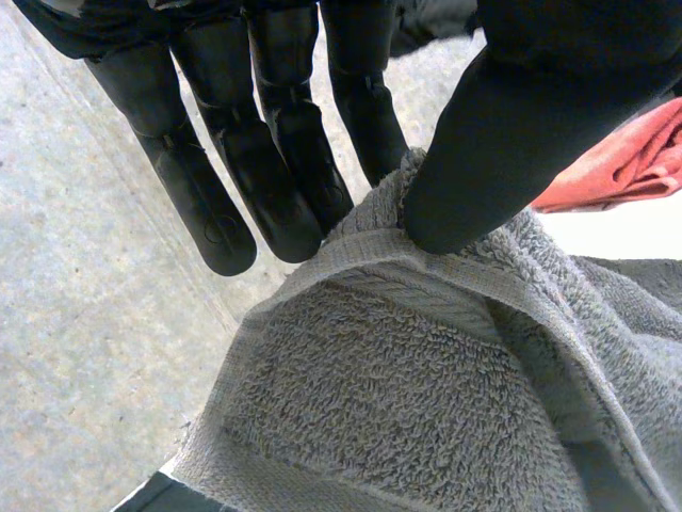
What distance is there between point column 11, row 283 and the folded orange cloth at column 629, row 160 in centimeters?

86.5 centimetres.

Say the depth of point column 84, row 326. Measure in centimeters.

60.5 centimetres.

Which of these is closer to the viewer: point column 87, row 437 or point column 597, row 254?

Point column 597, row 254.

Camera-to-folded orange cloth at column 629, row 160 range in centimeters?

57.2 centimetres.

